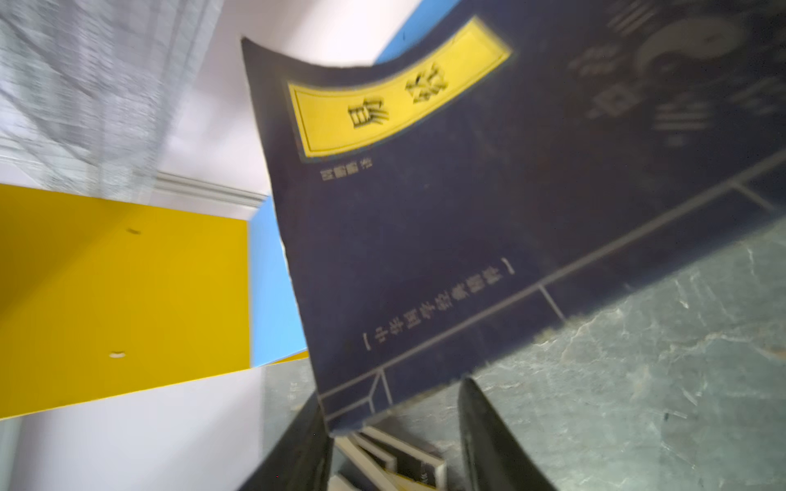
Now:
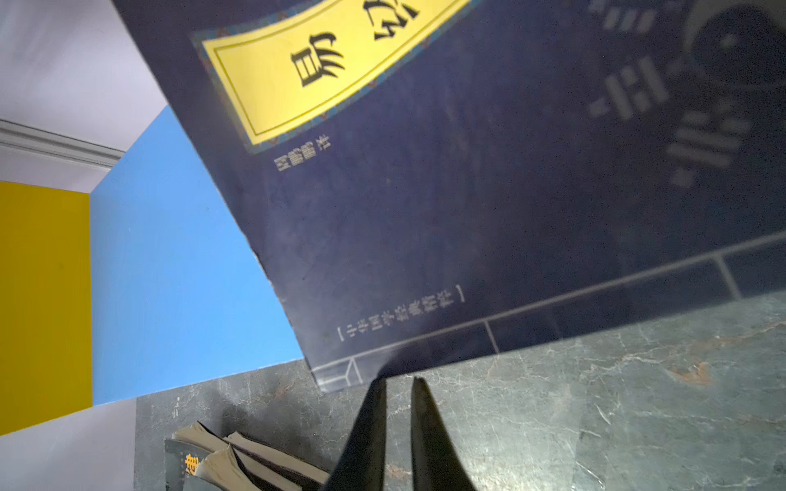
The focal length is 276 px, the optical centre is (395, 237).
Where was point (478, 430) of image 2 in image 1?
[555, 411]
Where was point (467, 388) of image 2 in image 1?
[542, 371]
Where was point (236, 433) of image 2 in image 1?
hidden
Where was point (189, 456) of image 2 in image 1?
hidden
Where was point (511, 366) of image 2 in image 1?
[585, 349]
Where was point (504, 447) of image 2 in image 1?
[583, 428]
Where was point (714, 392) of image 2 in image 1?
out of view
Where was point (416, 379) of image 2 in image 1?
on the gripper
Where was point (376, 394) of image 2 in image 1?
on the gripper
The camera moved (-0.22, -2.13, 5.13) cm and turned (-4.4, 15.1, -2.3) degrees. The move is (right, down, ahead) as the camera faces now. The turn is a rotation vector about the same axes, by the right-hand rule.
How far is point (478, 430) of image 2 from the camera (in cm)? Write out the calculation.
In image 1: (555, 411)
Lens distortion: small, but non-square pixels can throw off triangulation
Estimated depth ~ 22.0 cm
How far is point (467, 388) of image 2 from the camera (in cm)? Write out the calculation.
In image 1: (542, 371)
Lens distortion: small, but non-square pixels can throw off triangulation
Estimated depth ~ 22.6 cm
